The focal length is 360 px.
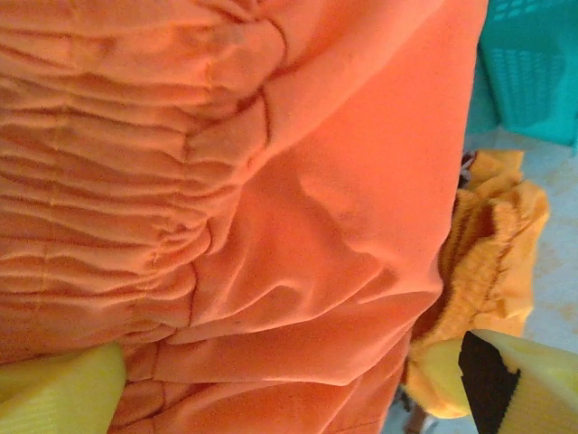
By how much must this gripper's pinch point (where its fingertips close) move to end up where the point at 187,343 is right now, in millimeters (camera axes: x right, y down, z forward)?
(-31, 4, 15)

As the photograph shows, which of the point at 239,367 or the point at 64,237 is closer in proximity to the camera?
the point at 64,237

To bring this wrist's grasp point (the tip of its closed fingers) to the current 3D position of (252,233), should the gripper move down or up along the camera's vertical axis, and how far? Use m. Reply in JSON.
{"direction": "up", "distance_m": 0.030}

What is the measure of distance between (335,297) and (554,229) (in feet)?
2.076

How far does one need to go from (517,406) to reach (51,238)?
10.6 centimetres

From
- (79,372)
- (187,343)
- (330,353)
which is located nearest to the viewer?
(79,372)

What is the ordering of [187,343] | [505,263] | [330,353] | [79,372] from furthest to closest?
[505,263] → [330,353] → [187,343] → [79,372]

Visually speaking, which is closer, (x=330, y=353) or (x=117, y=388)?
(x=117, y=388)

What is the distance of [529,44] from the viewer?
1.122ft

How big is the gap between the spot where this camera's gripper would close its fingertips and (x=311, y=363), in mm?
46

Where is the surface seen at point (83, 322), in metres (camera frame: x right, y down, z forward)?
(-0.049, 0.025, 0.085)

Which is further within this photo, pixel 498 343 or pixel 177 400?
pixel 177 400

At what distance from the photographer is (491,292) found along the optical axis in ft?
1.031

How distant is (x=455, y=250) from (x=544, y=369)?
0.287 metres

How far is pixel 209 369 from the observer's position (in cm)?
11.7

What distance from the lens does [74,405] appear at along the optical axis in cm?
7.5

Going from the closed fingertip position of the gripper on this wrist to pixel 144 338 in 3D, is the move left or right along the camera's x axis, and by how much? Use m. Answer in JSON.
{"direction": "left", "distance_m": 0.041}

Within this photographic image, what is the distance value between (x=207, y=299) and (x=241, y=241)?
0.020 m

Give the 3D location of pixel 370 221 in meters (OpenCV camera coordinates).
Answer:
(0.031, 0.001, 0.128)

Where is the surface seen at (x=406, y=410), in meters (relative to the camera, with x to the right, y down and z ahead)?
(0.134, 0.210, 0.386)

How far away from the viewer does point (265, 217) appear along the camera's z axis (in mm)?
113

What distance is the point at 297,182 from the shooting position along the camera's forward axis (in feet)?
0.371

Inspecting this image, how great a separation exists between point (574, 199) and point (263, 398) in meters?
0.667

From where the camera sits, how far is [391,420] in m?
0.378

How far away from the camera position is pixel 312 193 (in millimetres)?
116

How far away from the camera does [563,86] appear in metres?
0.375

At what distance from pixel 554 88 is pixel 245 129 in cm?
44.2
